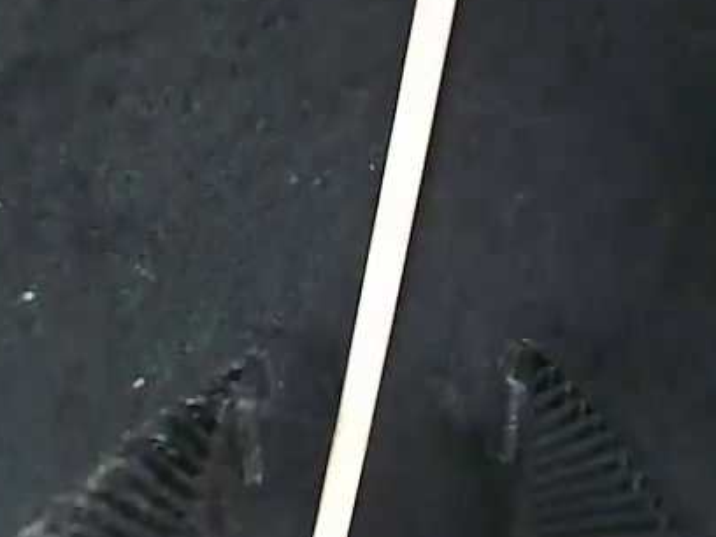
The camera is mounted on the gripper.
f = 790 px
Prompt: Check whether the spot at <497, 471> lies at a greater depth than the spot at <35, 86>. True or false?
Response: true

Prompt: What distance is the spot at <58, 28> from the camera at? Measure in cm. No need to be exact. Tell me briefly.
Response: The camera is separated from the spot at <58, 28> by 12 cm.

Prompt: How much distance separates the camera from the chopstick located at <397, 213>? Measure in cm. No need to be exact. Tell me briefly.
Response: The range from the camera to the chopstick located at <397, 213> is 13 cm.

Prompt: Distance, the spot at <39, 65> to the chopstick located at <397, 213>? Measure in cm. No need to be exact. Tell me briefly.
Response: From the spot at <39, 65> to the chopstick located at <397, 213> it is 6 cm.

